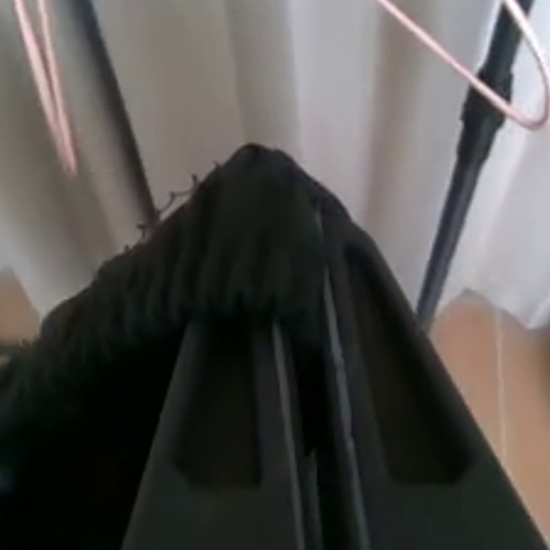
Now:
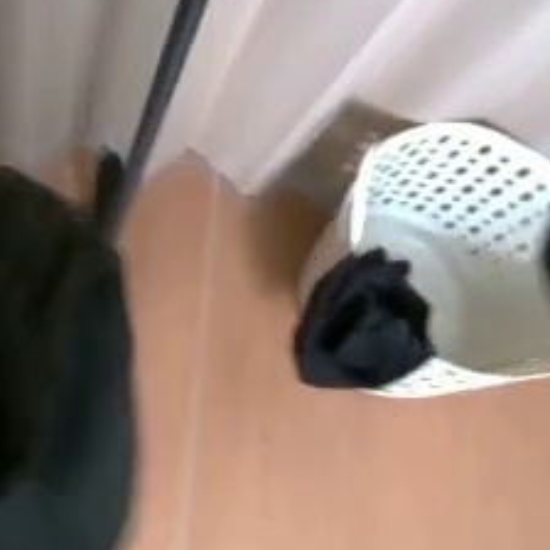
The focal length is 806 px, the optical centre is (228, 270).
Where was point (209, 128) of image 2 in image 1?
[485, 268]
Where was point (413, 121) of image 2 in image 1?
out of view
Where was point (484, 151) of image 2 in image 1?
out of view
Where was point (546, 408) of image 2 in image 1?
out of view
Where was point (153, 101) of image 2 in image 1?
[437, 260]
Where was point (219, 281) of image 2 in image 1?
[517, 418]
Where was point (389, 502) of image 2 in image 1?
out of view
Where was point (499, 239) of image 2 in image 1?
out of view
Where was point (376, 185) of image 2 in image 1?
out of view
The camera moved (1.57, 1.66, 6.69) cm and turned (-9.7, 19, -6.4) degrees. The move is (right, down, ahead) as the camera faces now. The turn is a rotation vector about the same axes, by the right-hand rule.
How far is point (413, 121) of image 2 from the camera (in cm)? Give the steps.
Same point in image 1: out of view, so can't triangulate
Estimated depth ≈ 114.0 cm
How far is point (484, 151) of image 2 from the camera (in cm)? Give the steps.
Same point in image 1: out of view, so can't triangulate
Estimated depth ≈ 120.7 cm
